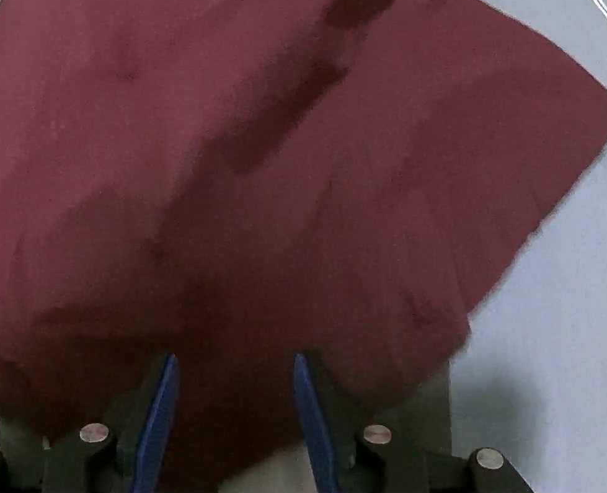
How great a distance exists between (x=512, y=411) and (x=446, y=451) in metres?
0.03

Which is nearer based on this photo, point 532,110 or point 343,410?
point 343,410

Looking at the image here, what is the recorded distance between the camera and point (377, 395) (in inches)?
5.40

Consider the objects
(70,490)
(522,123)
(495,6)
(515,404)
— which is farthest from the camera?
(495,6)

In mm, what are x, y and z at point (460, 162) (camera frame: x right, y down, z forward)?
(73, -38, 162)

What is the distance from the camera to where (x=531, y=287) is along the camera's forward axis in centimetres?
14.6

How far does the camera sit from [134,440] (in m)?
0.07

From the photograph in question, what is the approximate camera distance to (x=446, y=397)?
13.7 centimetres

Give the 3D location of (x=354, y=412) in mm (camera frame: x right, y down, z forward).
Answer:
(13, 39, 86)

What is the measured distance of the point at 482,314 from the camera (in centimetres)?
14.6

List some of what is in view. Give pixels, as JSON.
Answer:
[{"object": "maroon T-shirt", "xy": [203, 155]}]

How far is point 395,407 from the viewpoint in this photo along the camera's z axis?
138 millimetres

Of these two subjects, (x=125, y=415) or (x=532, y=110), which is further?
(x=532, y=110)

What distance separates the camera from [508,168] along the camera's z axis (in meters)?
0.16

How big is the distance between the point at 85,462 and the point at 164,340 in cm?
8.0

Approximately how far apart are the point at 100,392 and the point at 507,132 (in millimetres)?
220

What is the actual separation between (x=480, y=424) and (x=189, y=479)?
0.12 metres

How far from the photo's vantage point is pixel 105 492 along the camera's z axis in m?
0.06
